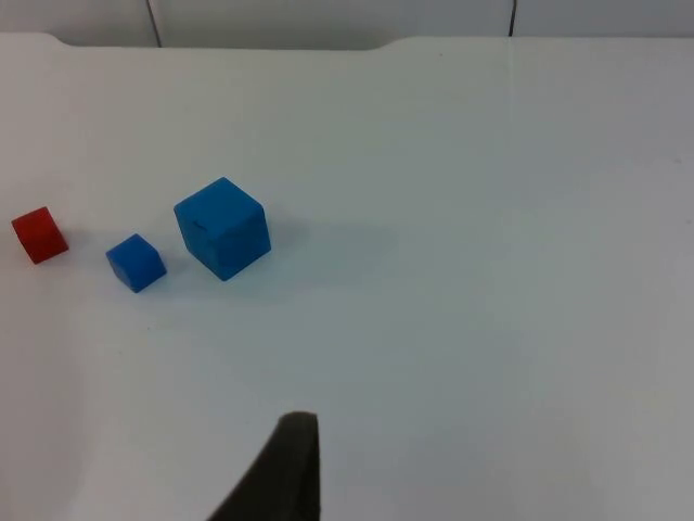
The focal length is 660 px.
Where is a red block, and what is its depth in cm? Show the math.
Location: (39, 236)
Opposite edges: (28, 213), (50, 257)
Size in the image = √((50 - 28)² + (257 - 213)²) = 49 px
Physical size ≈ 3.8 cm
Distance from the camera = focal length × physical size / size in the image = 660 × 3.8 / 49 = 51.2 cm
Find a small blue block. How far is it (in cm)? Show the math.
Location: (136, 261)
Opposite edges: (123, 242), (150, 284)
Size in the image = √((150 - 123)² + (284 - 242)²) = 50 px
Physical size ≈ 3.7 cm
Distance from the camera = focal length × physical size / size in the image = 660 × 3.7 / 50 = 48.8 cm
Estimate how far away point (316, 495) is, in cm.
10.4
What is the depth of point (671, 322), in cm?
46.7
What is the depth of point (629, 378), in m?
0.44
